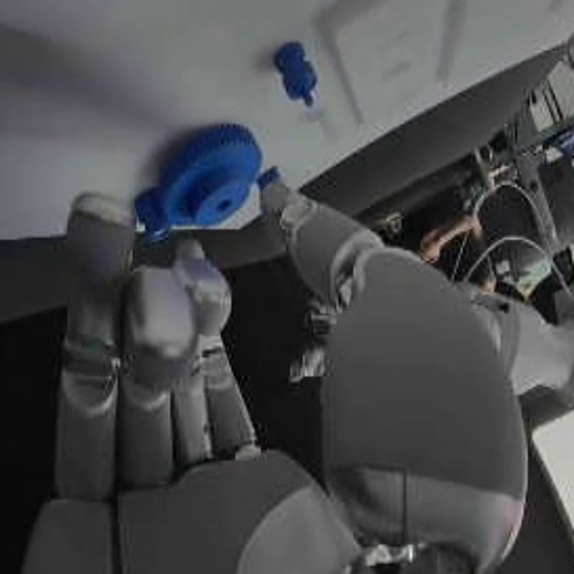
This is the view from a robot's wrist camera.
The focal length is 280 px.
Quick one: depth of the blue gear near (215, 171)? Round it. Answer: approx. 14 cm
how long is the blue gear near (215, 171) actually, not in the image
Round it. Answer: approx. 8 cm
